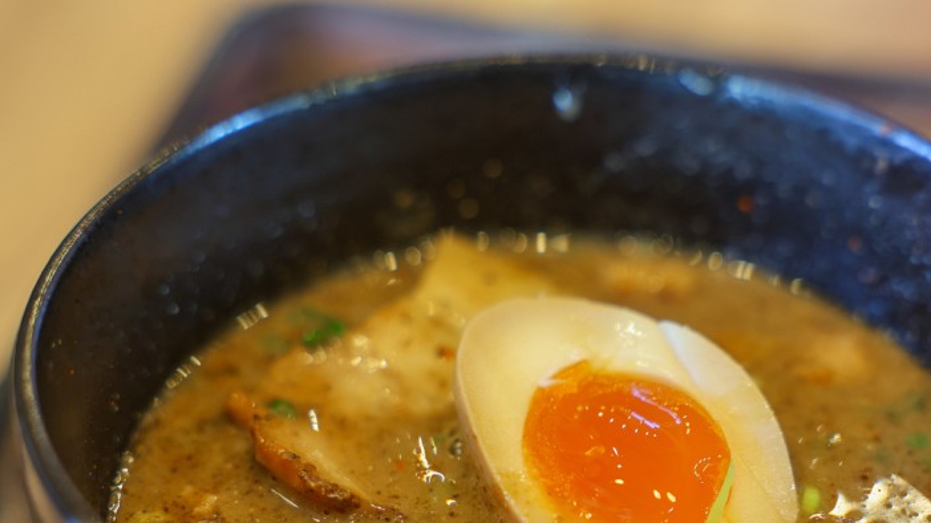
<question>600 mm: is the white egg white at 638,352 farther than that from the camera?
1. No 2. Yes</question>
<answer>1. No</answer>
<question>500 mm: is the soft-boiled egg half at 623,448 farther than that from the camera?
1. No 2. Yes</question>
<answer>1. No</answer>
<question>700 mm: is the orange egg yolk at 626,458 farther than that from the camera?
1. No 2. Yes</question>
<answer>1. No</answer>
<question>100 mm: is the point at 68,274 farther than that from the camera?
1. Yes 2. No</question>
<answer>1. Yes</answer>
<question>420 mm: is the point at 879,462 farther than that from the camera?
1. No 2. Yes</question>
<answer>1. No</answer>
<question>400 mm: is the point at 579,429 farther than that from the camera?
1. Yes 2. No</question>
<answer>2. No</answer>
